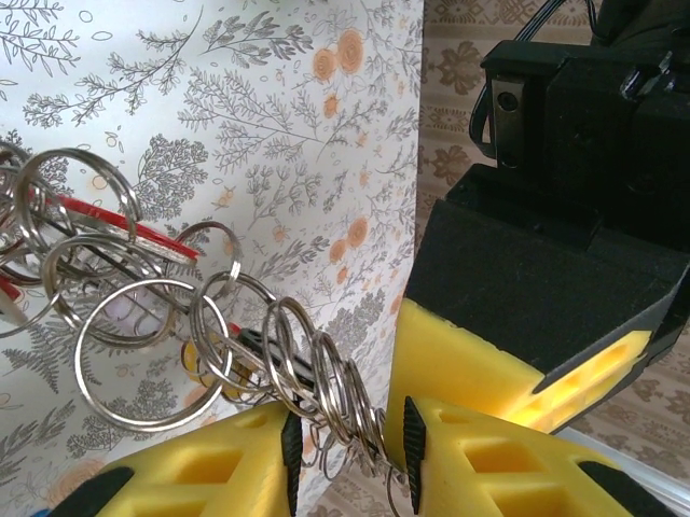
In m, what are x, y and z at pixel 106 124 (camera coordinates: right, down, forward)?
(-0.146, -0.081, 0.251)

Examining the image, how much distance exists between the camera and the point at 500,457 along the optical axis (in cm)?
7.3

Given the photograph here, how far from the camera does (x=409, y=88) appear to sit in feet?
1.68

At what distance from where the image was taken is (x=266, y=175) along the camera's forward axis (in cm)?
36.9

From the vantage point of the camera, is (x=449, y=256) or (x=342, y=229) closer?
(x=449, y=256)

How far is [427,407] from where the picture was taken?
8.3cm

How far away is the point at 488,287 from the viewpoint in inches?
3.83

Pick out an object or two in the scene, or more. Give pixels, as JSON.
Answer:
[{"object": "keys", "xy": [113, 223]}]

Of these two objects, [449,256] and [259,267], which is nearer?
[449,256]

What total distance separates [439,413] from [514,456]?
0.01 metres

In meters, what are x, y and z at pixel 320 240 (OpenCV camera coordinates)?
(-0.030, -0.019, 0.464)

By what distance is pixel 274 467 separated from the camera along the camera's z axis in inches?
2.80

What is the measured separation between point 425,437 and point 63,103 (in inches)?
10.19

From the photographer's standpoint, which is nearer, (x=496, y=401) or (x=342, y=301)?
(x=496, y=401)

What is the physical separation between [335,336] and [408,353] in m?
0.47

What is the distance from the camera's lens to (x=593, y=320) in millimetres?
85

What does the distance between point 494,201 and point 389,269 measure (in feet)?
1.65

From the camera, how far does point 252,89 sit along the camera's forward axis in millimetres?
329
